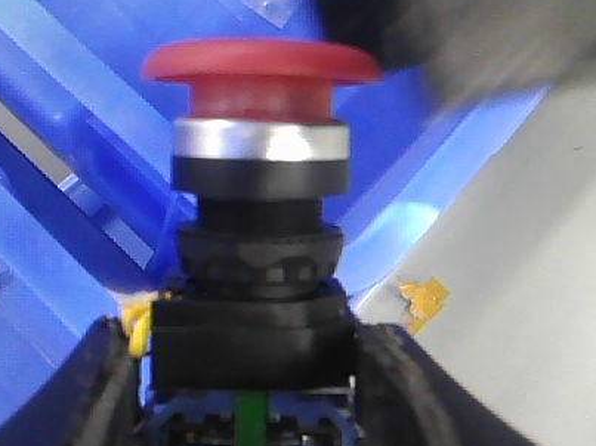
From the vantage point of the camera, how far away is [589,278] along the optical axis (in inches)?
53.21

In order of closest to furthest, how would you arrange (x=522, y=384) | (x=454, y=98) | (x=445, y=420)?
(x=445, y=420) < (x=454, y=98) < (x=522, y=384)

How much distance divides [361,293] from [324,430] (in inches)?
4.80

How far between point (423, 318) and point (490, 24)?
3.927 ft

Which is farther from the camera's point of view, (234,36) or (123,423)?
(234,36)

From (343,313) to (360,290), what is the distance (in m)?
0.114

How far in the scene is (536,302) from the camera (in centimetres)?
132.0

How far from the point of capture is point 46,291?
20.4 cm

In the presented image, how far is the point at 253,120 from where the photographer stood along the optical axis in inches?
4.21

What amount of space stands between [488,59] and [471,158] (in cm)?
15.5

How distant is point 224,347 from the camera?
0.109 metres

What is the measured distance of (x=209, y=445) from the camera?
0.110m

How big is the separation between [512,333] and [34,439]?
1286mm

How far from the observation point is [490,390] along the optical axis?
4.094 feet

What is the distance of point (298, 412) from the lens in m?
0.110

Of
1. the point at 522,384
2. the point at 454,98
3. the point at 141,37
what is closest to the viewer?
the point at 454,98

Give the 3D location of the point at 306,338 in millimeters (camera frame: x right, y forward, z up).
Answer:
(1, 110, -17)

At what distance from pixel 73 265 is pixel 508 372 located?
45.72 inches

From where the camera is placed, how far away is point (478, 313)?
129.5cm

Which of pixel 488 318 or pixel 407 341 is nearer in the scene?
pixel 407 341

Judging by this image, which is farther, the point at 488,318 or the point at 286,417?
the point at 488,318

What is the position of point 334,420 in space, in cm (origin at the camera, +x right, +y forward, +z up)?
(0.5, 11.1, -3.0)

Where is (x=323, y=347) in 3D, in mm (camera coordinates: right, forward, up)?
(4, 112, -19)
